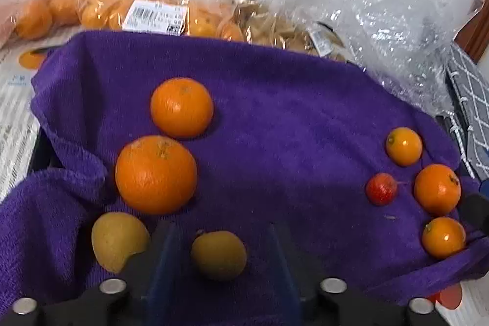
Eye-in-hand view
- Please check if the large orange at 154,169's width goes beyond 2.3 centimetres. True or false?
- true
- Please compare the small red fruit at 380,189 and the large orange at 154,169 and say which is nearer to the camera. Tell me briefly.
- The large orange is nearer.
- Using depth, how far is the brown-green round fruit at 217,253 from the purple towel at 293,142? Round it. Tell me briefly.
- Approximately 12 centimetres.
